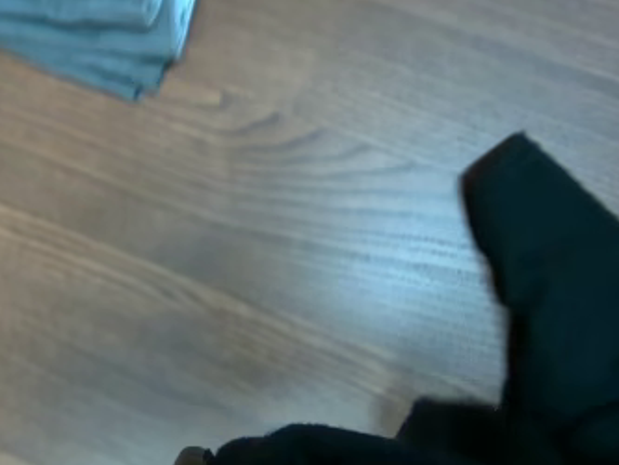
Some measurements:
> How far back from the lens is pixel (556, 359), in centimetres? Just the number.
38.2
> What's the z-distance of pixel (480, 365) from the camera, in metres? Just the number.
0.404
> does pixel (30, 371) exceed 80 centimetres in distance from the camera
nope
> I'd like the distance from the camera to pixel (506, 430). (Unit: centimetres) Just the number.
39.5
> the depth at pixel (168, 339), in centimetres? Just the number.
39.4
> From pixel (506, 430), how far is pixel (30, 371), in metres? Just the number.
0.315
